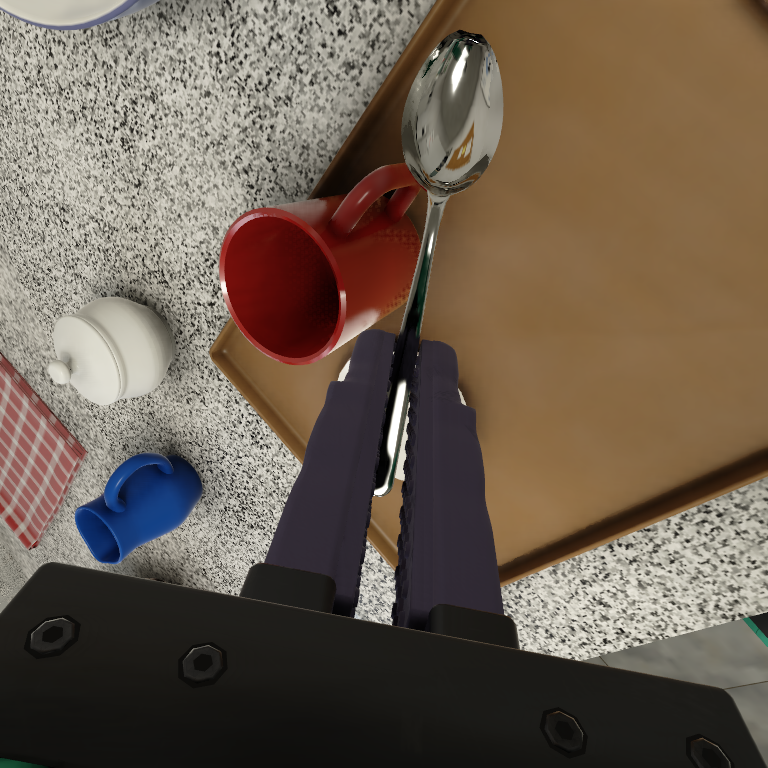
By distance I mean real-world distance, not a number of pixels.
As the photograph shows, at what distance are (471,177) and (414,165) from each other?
0.056ft

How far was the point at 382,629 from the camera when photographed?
0.060m

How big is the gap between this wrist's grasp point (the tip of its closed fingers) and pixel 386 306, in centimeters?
13.4

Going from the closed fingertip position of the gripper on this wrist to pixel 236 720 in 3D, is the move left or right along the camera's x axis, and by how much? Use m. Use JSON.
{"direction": "left", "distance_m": 0.020}

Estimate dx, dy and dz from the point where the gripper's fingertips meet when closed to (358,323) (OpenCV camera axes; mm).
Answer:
(-19, -23, 104)

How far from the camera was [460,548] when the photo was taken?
0.087m

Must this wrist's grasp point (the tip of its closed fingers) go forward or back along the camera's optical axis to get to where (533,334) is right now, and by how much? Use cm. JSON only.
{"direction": "forward", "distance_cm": 14.0}

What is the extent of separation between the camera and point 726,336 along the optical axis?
0.261 meters

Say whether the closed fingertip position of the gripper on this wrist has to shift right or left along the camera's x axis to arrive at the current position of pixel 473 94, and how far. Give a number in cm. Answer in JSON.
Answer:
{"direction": "right", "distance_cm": 2.0}

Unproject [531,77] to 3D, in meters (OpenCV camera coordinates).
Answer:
(0.071, -0.148, 0.258)

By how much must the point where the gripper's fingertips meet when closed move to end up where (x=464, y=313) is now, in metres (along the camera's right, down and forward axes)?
(0.043, -0.035, 0.156)

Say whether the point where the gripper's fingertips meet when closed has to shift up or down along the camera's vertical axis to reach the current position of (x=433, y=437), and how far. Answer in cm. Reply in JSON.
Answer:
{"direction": "down", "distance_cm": 1.9}

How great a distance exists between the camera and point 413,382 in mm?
153

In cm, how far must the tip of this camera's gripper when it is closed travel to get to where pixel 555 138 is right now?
16.7

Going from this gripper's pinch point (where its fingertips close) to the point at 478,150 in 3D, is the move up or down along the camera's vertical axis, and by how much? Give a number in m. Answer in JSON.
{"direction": "up", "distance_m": 0.061}

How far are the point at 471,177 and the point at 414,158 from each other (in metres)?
0.018

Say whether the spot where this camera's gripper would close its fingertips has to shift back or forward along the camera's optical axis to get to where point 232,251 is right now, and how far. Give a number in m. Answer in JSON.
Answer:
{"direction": "forward", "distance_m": 0.110}

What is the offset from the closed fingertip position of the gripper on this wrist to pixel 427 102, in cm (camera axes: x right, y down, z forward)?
(0.7, -7.5, -1.1)

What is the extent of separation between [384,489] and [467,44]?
13.5 centimetres

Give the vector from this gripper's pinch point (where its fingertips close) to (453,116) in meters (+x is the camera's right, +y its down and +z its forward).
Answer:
(0.014, -0.072, -0.008)
